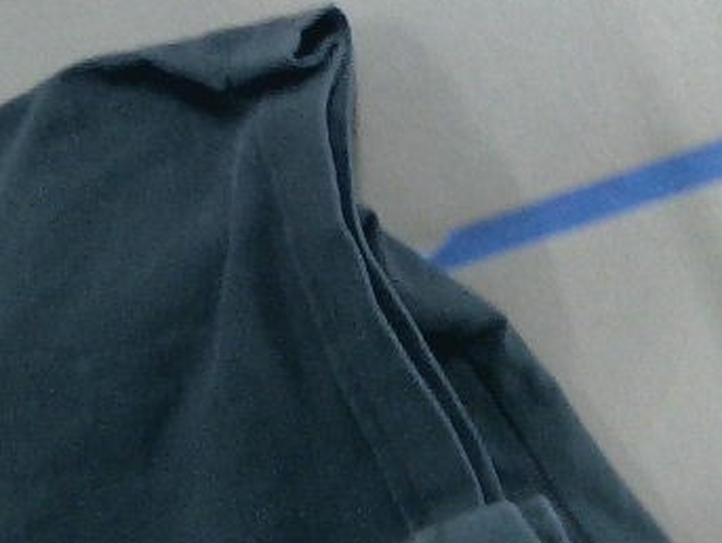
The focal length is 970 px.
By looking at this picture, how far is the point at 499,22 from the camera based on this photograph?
264mm

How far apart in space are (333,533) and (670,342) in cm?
9.8

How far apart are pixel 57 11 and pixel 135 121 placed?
0.047 metres

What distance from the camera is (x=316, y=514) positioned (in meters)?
0.252

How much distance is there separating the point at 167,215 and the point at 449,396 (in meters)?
0.087

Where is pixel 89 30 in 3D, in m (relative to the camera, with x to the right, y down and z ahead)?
(-0.080, -0.071, 0.276)

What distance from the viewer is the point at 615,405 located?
25.9 centimetres

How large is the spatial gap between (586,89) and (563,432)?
0.088 meters

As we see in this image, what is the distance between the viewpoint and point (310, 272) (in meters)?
0.253

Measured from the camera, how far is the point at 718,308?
256 mm

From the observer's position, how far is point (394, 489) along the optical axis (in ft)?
0.816

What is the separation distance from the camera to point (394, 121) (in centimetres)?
26.6

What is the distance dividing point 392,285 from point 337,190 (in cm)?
2.8

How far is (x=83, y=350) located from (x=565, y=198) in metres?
0.136

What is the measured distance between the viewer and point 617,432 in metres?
0.259

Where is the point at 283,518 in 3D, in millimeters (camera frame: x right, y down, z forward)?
(-20, 63, 254)

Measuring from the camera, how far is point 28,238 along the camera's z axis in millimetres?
265

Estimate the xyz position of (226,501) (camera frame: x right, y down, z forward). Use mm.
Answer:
(-35, 60, 256)
